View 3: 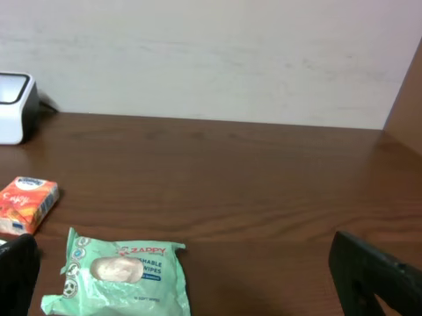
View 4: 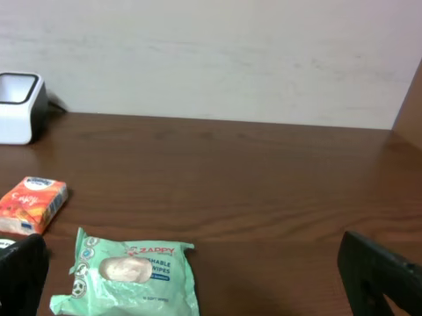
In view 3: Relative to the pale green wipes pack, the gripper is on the right.
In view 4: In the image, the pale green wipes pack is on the left.
